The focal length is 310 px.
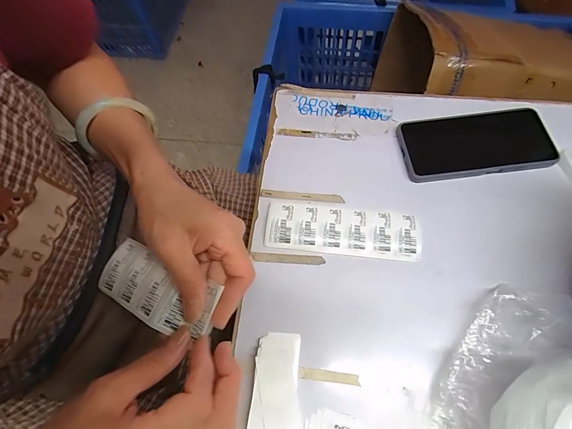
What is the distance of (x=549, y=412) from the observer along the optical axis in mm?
198

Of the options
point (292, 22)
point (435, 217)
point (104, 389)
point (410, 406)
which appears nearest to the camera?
point (104, 389)

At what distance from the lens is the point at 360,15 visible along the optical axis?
899 millimetres

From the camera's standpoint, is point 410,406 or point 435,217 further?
point 435,217

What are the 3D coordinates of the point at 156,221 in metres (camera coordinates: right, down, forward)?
(-0.092, 0.005, 0.228)

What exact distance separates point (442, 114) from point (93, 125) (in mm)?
365

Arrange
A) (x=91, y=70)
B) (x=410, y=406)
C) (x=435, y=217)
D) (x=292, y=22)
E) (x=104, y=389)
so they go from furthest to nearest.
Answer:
(x=292, y=22), (x=435, y=217), (x=91, y=70), (x=410, y=406), (x=104, y=389)

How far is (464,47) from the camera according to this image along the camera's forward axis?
55.7 centimetres

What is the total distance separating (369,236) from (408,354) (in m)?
0.12

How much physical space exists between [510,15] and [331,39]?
485 mm

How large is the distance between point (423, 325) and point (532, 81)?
0.56 m

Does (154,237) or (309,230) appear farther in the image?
(309,230)

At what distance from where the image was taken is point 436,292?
0.30 m

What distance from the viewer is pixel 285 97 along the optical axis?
406mm

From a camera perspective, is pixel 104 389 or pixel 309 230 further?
pixel 309 230

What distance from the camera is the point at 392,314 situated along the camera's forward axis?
295 mm

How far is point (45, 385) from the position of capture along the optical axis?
28.2cm

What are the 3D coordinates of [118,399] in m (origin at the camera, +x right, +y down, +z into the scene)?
(-0.100, 0.112, 0.189)

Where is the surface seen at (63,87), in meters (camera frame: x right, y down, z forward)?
(-0.197, -0.112, 0.290)

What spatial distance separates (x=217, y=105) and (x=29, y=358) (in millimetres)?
1305

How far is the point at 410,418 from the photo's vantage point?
0.804 ft

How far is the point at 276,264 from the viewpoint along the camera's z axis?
31.7 cm

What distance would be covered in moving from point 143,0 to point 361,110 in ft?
4.57
